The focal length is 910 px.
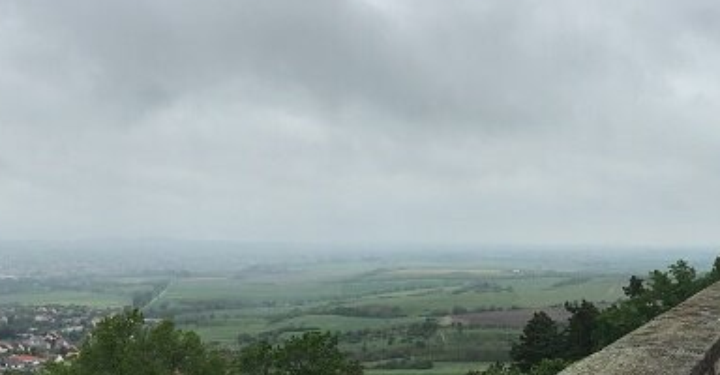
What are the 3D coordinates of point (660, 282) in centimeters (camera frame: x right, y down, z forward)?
(1940, 608, 5636)

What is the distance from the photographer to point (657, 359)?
13.6ft

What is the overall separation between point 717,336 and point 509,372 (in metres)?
28.3

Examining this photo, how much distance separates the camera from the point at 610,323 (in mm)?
53636

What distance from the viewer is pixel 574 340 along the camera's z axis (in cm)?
6128

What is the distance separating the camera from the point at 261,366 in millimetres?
41377

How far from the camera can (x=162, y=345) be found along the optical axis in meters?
41.4

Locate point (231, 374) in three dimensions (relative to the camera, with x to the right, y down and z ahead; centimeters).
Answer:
(-577, 878, 4446)

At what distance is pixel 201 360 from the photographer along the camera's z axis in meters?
42.5

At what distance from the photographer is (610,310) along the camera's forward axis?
2251 inches

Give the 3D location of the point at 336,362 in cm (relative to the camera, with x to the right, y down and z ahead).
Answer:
(-89, 777, 4103)

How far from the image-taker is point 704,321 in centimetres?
539

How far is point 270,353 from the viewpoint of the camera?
41.6 metres
